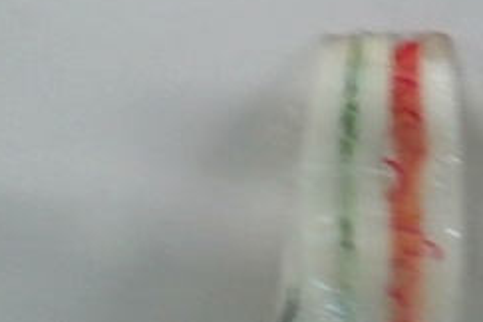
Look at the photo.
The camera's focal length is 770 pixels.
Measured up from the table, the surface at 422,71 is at 2.3 cm.
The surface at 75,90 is 0.0 cm above the table.
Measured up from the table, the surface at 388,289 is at 6.2 cm.
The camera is 29.2 cm above the table.
